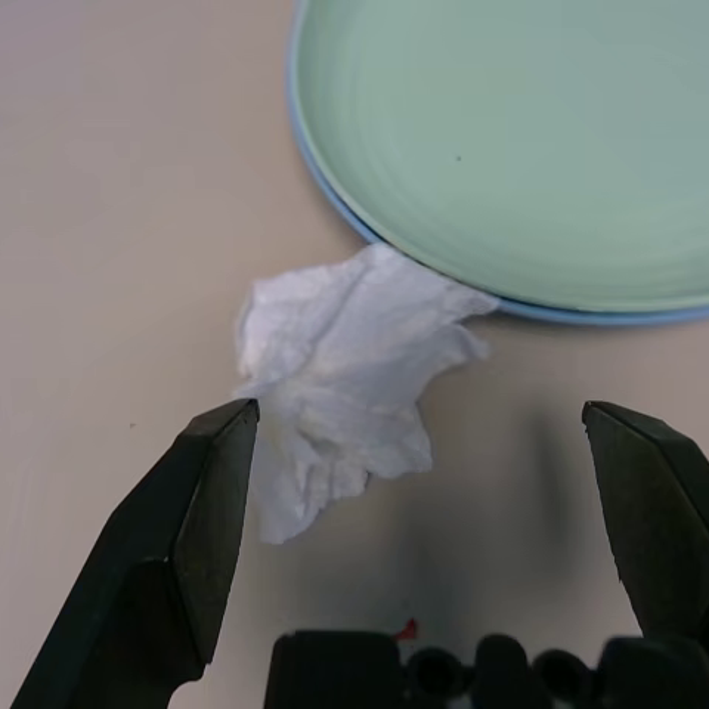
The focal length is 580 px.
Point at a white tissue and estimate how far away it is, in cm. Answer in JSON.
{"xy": [341, 346], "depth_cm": 15.3}
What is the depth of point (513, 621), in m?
0.144
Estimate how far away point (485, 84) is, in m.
0.186
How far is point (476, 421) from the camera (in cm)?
16.2
